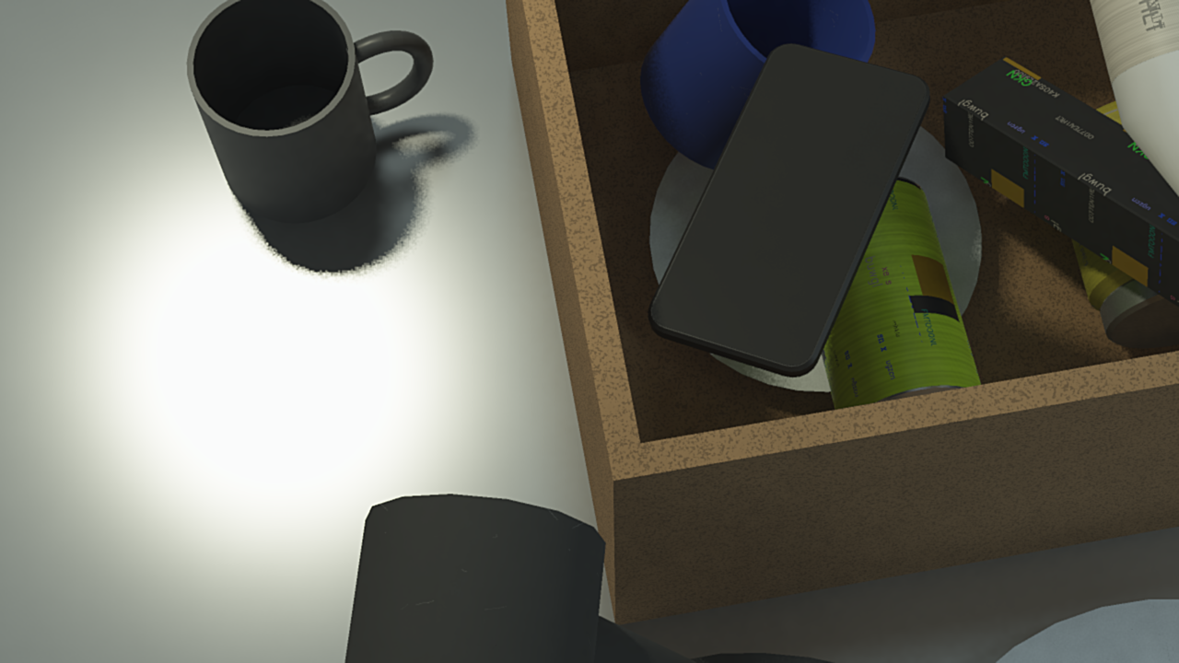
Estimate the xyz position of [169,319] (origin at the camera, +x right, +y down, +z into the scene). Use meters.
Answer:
(-0.206, -0.006, 1.095)

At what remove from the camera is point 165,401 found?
1.08 metres

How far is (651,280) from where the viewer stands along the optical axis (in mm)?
1096

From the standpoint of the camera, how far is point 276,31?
108.5 centimetres

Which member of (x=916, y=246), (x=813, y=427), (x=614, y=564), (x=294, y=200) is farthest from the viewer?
(x=294, y=200)

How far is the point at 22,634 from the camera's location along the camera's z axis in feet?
3.41

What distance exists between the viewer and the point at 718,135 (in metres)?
1.01

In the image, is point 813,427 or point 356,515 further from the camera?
point 356,515

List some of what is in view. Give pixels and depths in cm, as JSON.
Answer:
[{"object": "mug", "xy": [285, 87], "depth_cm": 113.7}]

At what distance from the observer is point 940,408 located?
84.0 centimetres

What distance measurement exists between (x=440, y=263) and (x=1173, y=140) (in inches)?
14.37

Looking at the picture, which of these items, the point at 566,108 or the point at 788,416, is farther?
the point at 788,416

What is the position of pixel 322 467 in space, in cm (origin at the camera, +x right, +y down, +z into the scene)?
(-12.7, 6.5, 106.6)

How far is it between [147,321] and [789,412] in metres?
0.32

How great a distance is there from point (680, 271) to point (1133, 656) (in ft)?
0.94

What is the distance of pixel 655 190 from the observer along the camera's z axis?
1114mm

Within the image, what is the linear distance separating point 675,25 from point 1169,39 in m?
0.22

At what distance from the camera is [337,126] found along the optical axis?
1.04 metres
